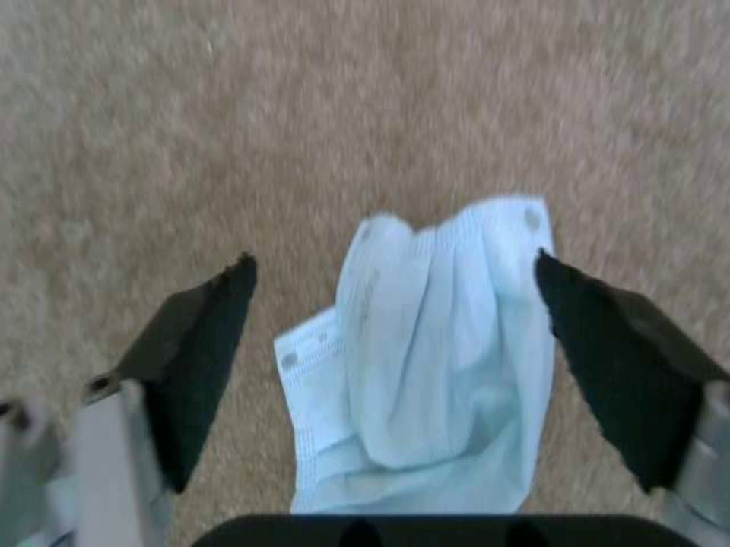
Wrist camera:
Prompt: what is the distance from camera to the spot at (x=383, y=57) minus the distance to the spot at (x=450, y=405)
Answer in cm.
Response: 5.9 cm farther.

Prompt: what is the distance from camera to the spot at (x=64, y=137) minus the distance to the pale-blue wad seen at (x=426, y=358)
Answer in cm.
Response: 6.8 cm farther.

Prompt: what is the distance from camera to the spot at (x=261, y=295) minus the distance to the spot at (x=369, y=379)
Answer in cm.
Response: 3.2 cm farther.

